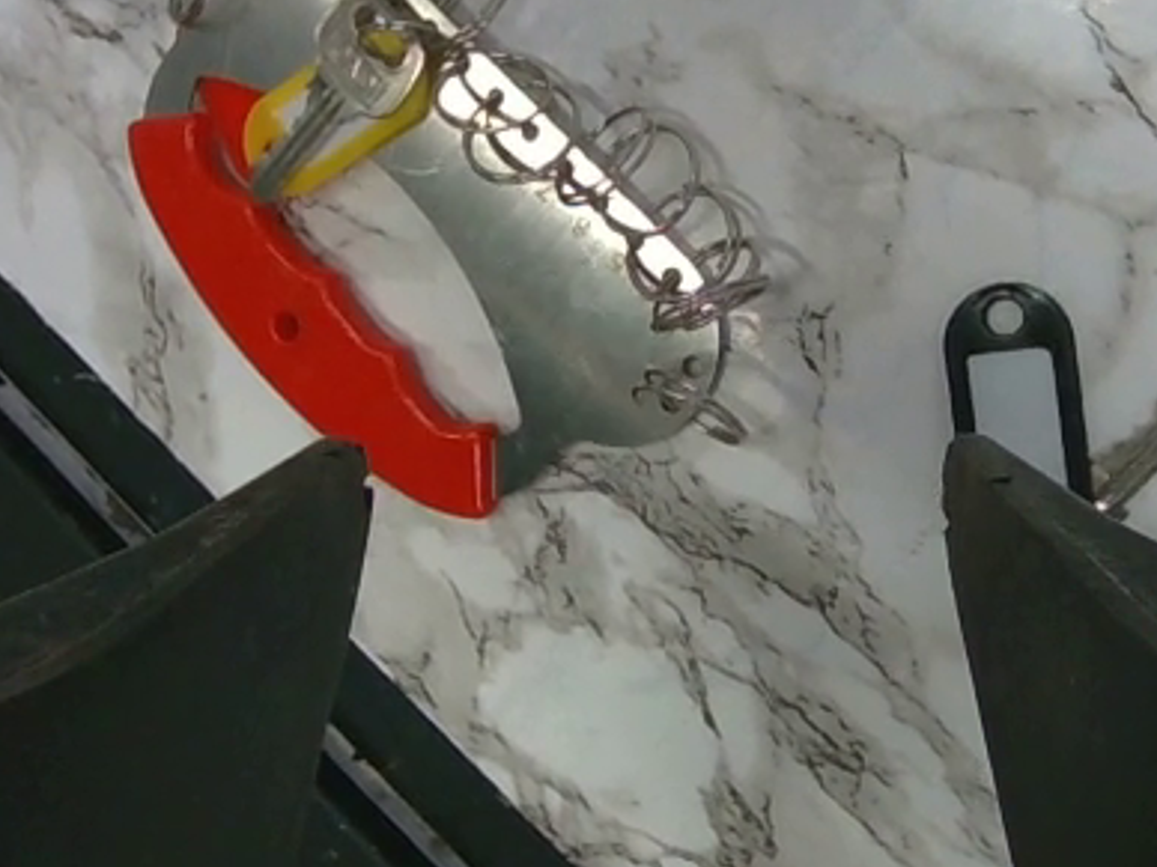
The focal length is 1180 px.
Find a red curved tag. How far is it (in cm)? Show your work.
Position in the image: (287, 311)
Endpoints: (174, 117), (455, 514)
Size in pixels = √((455 - 174)² + (514 - 117)²) = 486 px
True size ≈ 10.6 cm
Distance = focal length × true size / size in pixels = 1180 × 10.6 / 486 = 25.7 cm
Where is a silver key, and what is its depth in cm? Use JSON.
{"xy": [1128, 466], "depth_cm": 19.9}
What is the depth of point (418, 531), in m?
0.25
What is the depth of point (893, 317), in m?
0.21
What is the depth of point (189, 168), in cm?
25.4
